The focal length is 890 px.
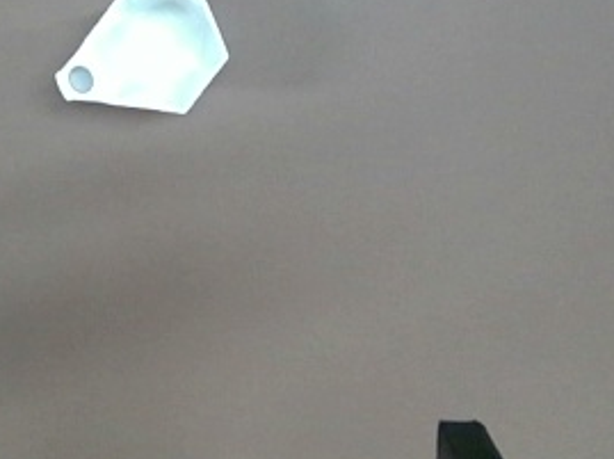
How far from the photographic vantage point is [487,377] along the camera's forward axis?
0.712 metres

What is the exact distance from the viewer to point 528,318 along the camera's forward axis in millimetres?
702

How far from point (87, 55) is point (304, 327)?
26.1cm

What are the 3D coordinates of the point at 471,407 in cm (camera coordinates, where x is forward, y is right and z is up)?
(71.7, 12.5, -13.5)

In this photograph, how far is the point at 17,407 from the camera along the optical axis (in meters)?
0.685

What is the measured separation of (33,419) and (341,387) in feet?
0.783

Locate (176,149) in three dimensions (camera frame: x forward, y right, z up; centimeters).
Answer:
(64.5, -9.6, 5.9)

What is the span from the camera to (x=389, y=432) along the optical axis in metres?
0.717

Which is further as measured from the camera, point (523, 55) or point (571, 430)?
point (571, 430)

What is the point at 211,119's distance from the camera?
641mm

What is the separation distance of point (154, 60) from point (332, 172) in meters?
0.155

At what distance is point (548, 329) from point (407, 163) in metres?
0.172

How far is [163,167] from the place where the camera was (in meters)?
0.647

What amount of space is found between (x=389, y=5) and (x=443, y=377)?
28.8cm

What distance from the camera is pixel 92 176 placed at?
644mm

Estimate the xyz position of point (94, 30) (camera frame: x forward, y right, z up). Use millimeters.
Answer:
(593, -147, 138)

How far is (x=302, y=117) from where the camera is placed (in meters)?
0.647

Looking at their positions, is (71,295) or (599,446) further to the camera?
(599,446)

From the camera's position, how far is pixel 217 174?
2.140ft

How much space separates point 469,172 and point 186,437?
29.7 centimetres
